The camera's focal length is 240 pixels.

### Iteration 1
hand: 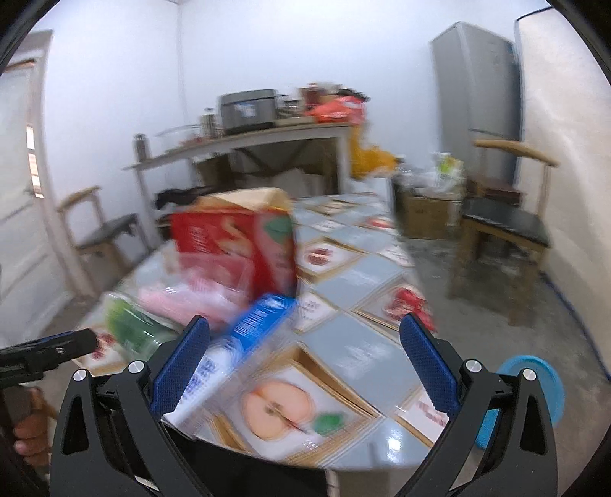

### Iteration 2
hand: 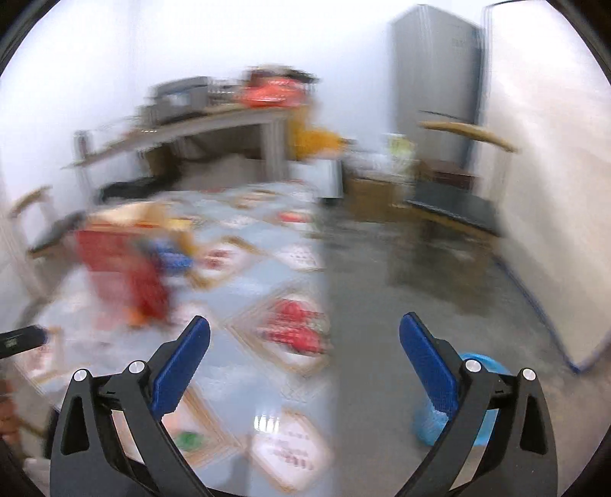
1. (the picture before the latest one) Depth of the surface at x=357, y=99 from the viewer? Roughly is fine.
0.89 m

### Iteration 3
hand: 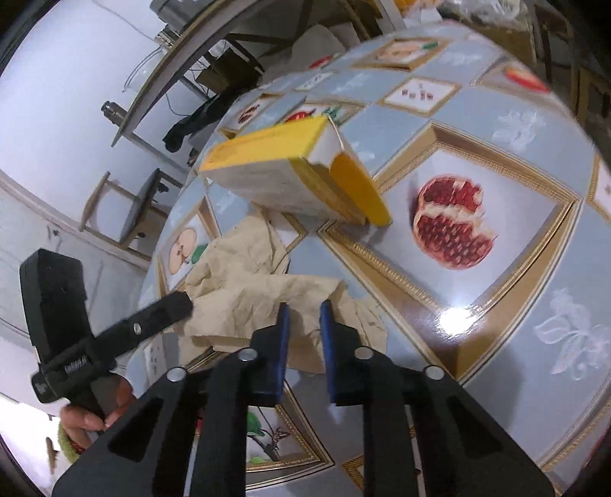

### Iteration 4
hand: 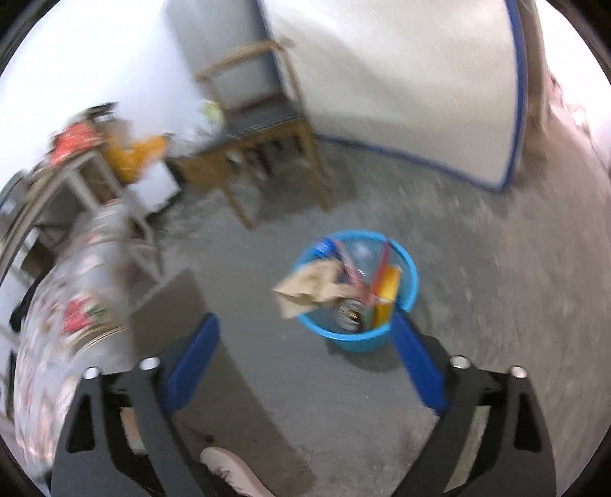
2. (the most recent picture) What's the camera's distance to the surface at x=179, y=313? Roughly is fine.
0.81 m
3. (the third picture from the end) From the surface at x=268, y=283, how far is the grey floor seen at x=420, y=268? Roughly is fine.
0.99 m
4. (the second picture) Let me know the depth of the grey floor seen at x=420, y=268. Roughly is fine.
1.09 m
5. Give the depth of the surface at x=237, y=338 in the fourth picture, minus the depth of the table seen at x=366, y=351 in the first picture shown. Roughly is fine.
0.43 m
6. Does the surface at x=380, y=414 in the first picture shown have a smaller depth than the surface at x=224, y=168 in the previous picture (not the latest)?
no
